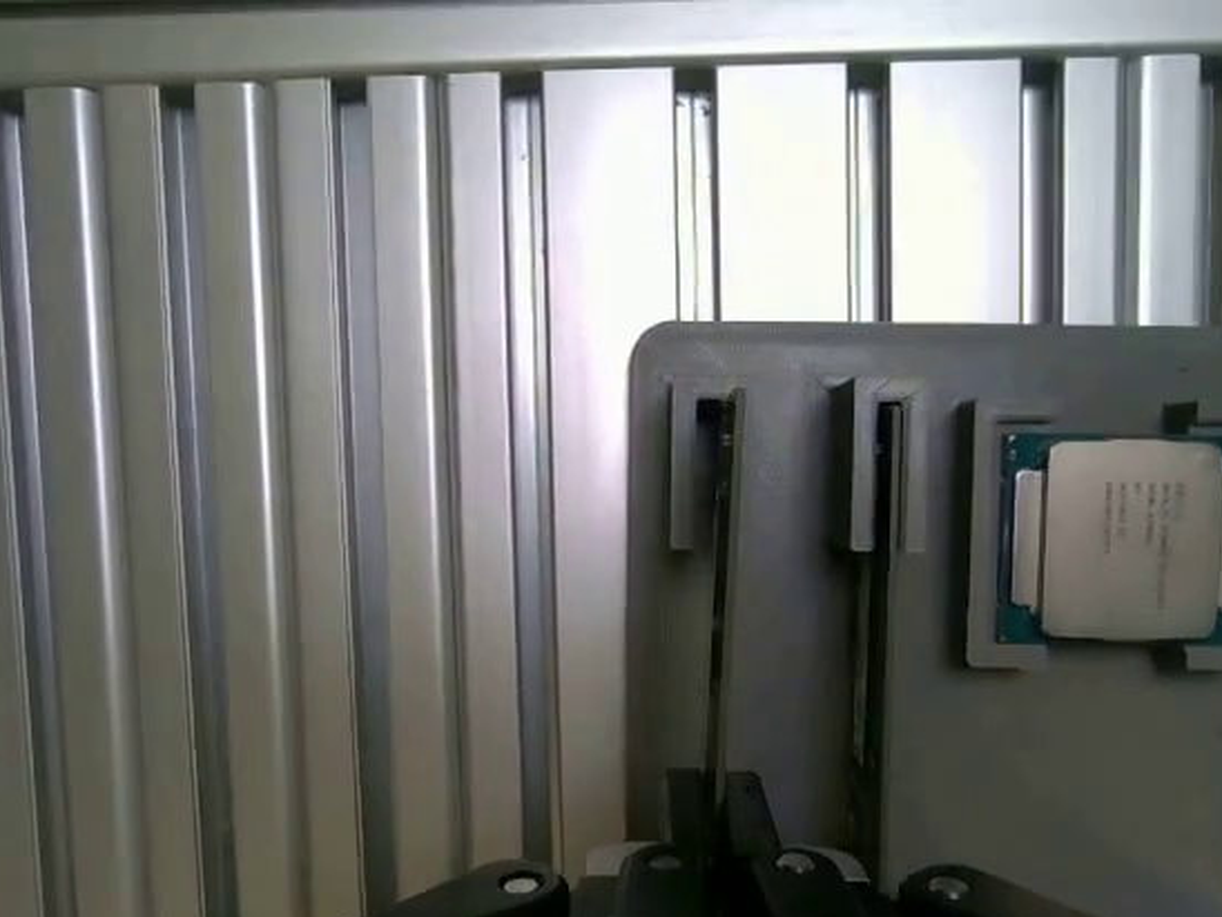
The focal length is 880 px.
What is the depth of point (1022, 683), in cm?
19.8
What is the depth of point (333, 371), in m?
0.205
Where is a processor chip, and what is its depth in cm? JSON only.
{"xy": [1122, 545], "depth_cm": 18.2}
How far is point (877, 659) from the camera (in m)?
0.185
